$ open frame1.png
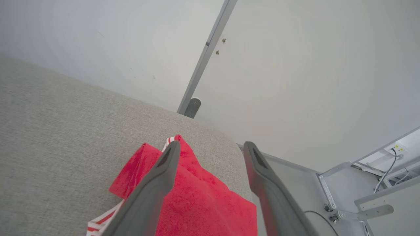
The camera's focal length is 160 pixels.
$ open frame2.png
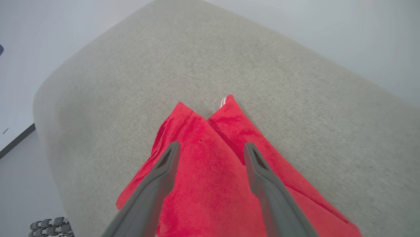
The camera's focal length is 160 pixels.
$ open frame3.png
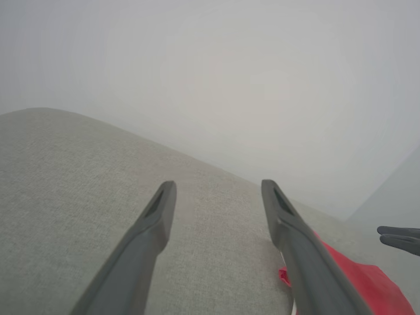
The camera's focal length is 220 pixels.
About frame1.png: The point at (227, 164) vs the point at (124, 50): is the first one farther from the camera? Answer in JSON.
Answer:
{"answer": false}
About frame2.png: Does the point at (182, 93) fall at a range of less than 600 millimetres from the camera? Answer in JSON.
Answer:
{"answer": true}
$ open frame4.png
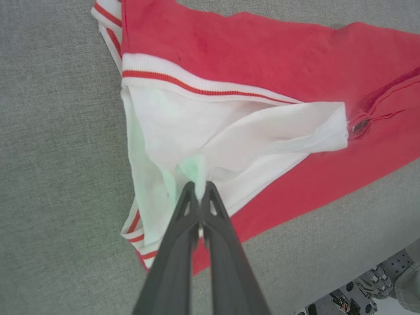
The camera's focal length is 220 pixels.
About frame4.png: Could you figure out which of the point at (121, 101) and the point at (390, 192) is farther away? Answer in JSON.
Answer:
{"answer": "point at (390, 192)"}
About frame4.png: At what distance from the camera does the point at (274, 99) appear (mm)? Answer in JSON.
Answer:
{"answer_mm": 167}
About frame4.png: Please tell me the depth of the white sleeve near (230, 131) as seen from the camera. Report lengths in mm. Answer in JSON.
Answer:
{"answer_mm": 145}
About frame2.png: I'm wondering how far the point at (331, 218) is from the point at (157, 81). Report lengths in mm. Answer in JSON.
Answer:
{"answer_mm": 308}
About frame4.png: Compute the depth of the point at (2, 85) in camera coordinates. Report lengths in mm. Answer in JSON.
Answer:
{"answer_mm": 122}
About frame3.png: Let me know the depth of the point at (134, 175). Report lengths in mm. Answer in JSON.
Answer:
{"answer_mm": 298}
